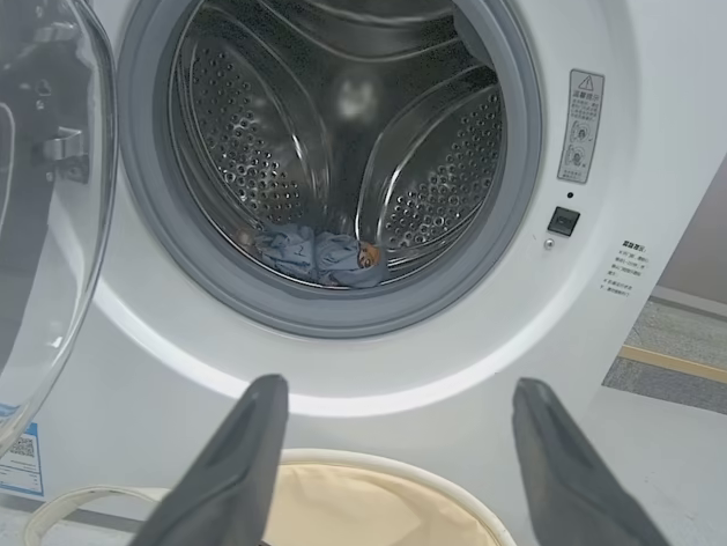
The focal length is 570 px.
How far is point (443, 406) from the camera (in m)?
0.561
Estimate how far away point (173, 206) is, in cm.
48.1
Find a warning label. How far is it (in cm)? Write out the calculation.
Location: (587, 82)
Opposite edges: (574, 182), (588, 72)
Apparent size = √((588 − 574)² + (182 − 72)²) = 111 px
Real size ≈ 8.4 cm
Distance = focal length × real size / apparent size = 570 × 8.4 / 111 = 43.1 cm
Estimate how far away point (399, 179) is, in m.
0.793
